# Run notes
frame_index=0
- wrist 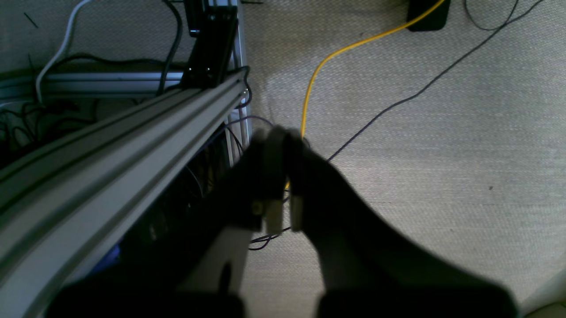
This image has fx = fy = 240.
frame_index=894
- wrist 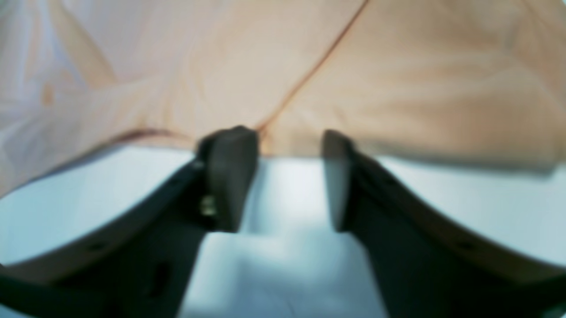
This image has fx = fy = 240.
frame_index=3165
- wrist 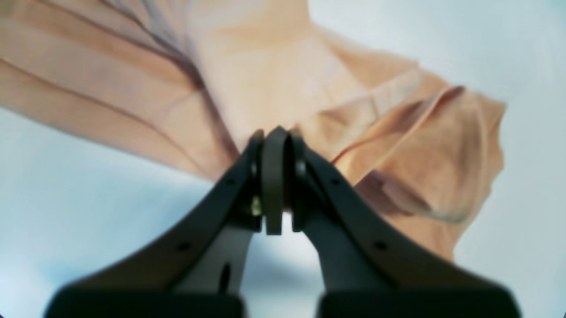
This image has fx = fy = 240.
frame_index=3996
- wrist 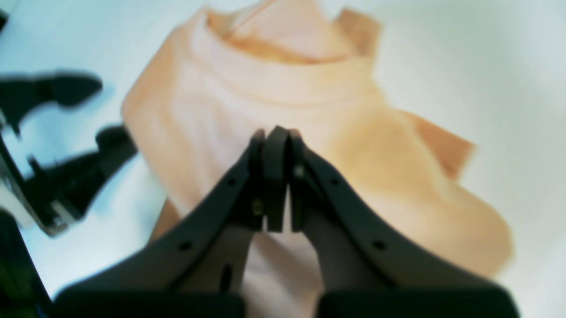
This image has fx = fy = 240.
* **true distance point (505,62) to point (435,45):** 4.5 centimetres
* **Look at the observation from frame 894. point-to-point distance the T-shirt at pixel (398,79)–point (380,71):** 1.1 centimetres
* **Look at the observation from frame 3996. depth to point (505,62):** 16.2 centimetres
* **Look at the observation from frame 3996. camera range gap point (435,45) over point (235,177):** 9.2 centimetres
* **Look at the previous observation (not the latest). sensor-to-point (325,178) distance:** 8.6 centimetres
